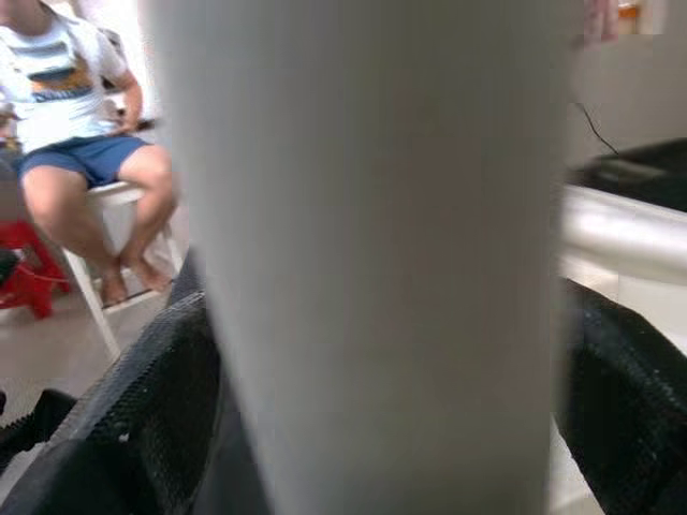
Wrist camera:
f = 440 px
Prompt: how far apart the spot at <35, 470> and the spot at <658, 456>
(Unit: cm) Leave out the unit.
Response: 8.3

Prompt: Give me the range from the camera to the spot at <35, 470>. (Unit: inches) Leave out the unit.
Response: 2.2

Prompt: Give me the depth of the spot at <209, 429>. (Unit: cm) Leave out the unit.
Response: 7.6

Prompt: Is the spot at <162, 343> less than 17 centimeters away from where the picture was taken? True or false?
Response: True.

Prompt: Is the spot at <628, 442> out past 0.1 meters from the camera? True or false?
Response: False.

